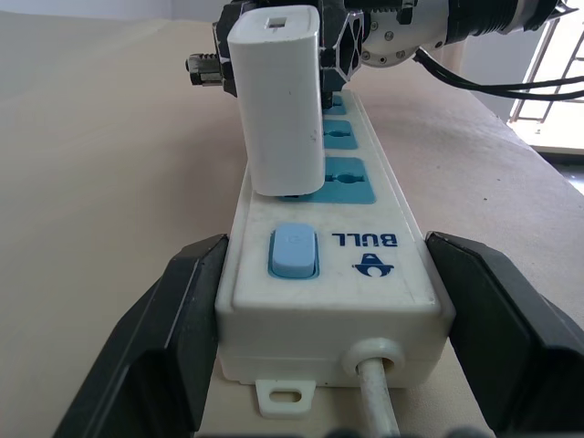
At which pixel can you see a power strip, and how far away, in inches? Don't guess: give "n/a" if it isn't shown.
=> [366, 274], 3.5 inches
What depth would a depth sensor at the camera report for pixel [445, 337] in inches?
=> 3.3 inches, roughly.
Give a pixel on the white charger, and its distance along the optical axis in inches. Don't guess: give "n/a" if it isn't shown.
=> [277, 99], 3.8 inches
